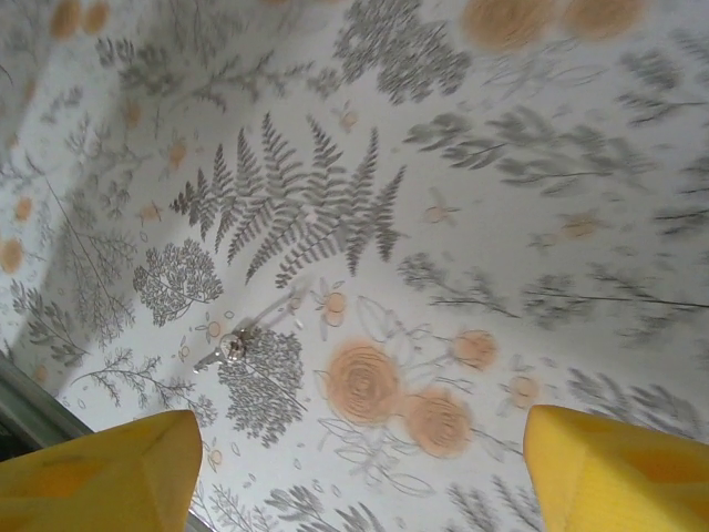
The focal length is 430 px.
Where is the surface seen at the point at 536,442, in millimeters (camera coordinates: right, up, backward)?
(37, -36, -88)

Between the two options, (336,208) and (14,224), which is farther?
(14,224)

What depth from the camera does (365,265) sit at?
0.727 feet

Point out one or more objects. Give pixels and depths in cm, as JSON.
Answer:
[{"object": "key", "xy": [237, 346], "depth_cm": 24.7}]

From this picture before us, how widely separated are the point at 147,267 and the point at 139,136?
3.75 inches

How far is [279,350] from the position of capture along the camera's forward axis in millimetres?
236

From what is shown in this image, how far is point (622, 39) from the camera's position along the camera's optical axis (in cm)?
18.5

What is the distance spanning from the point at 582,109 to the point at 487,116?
4.0 cm

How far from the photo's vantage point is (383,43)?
0.763 ft

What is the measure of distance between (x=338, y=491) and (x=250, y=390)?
0.071m

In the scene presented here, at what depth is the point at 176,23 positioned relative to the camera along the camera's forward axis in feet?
0.989

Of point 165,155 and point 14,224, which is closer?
point 165,155

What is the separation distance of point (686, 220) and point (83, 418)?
0.361m

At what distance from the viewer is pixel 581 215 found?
7.24 inches

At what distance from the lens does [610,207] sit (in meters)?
0.180

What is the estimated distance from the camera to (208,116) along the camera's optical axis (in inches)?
10.93

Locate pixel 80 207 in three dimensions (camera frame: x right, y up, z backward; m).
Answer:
(-0.207, 0.043, -0.320)

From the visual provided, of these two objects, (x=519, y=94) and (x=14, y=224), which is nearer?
(x=519, y=94)
